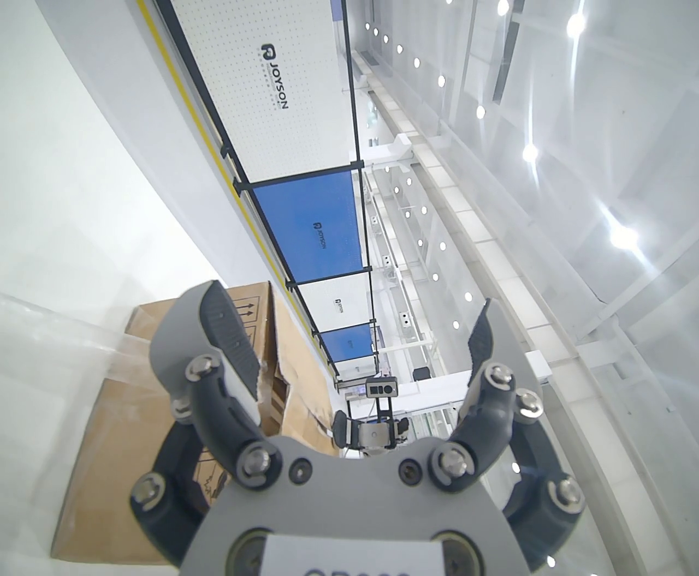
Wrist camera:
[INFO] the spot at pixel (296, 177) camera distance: 2.30m
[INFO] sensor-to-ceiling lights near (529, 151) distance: 4.77m
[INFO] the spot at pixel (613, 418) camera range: 3.66m
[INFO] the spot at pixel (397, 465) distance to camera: 0.06m
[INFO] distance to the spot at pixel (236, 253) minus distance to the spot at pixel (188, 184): 0.51m
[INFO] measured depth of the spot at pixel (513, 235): 5.50m
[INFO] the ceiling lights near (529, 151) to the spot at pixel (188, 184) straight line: 5.72m
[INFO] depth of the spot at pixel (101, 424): 0.22m
